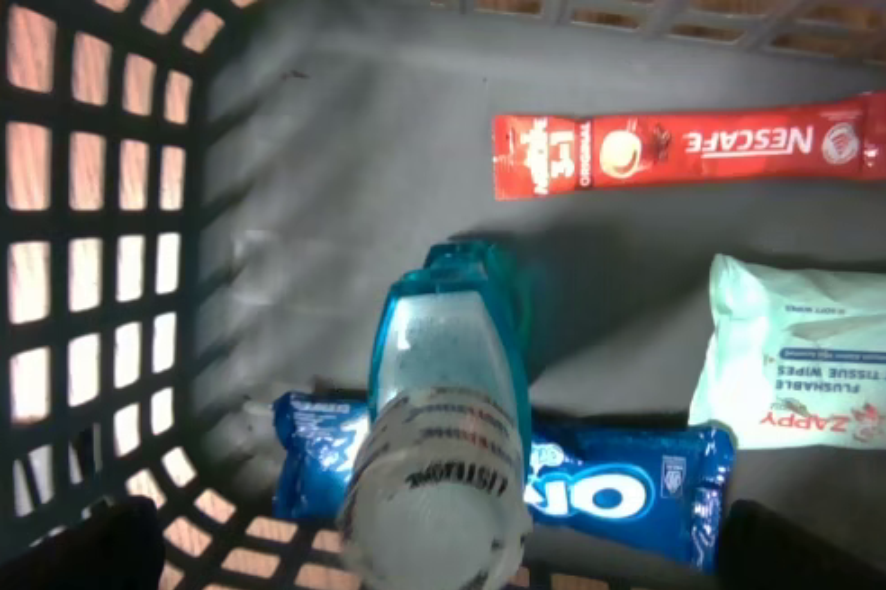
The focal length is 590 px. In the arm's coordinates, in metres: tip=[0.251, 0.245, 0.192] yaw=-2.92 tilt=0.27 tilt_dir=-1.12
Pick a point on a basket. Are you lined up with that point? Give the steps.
Basket: pixel (161, 182)
Going straight down, the gripper lands at: (428, 531)
Offset right in the image ≈ -0.120 m
Offset up in the image ≈ 0.063 m
Image right, in the arm's axes = (cos(yaw), sin(yaw)) = (cos(-2.92), sin(-2.92)) = (-0.976, -0.220)
Image up, in the arm's axes = (-sin(yaw), cos(yaw)) = (0.220, -0.976)
Move = offset right · image right + offset up · image up = -0.120 · (-0.976, -0.220) + 0.063 · (0.220, -0.976) = (0.131, -0.035) m
New position = tip + move = (0.251, 0.245) + (0.131, -0.035) = (0.382, 0.210) m
Distance to move = √(0.131² + (-0.035)²) = 0.136 m
Lined up (within 0.02 m)? 0.136 ≥ 0.02, so no
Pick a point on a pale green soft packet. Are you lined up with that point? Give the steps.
Pale green soft packet: pixel (856, 357)
Going straight down, the gripper lands at: (428, 531)
Offset right in the image ≈ 0.161 m
Offset up in the image ≈ -0.004 m
Image right, in the arm's axes = (cos(yaw), sin(yaw)) = (cos(-2.92), sin(-2.92)) = (-0.976, -0.220)
Image up, in the arm's axes = (-sin(yaw), cos(yaw)) = (0.220, -0.976)
Move = offset right · image right + offset up · image up = 0.161 · (-0.976, -0.220) + (-0.004) · (0.220, -0.976) = (-0.158, -0.032) m
New position = tip + move = (0.251, 0.245) + (-0.158, -0.032) = (0.093, 0.213) m
Distance to move = √((-0.158)² + (-0.032)²) = 0.161 m
Lined up (within 0.02 m)? 0.161 ≥ 0.02, so no
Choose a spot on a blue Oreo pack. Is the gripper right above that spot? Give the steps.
Blue Oreo pack: pixel (623, 484)
Going straight down, the gripper lands at: (428, 531)
Offset right in the image ≈ 0.072 m
Offset up in the image ≈ -0.059 m, after correcting for the viewing angle (in raw pixels, the point is above the landing spot)
Image right, in the arm's axes = (cos(yaw), sin(yaw)) = (cos(-2.92), sin(-2.92)) = (-0.976, -0.220)
Image up, in the arm's axes = (-sin(yaw), cos(yaw)) = (0.220, -0.976)
Move = offset right · image right + offset up · image up = 0.072 · (-0.976, -0.220) + (-0.059) · (0.220, -0.976) = (-0.083, 0.042) m
New position = tip + move = (0.251, 0.245) + (-0.083, 0.042) = (0.168, 0.287) m
Distance to move = √((-0.083)² + 0.042²) = 0.093 m
Lined up (within 0.02 m)? 0.093 ≥ 0.02, so no
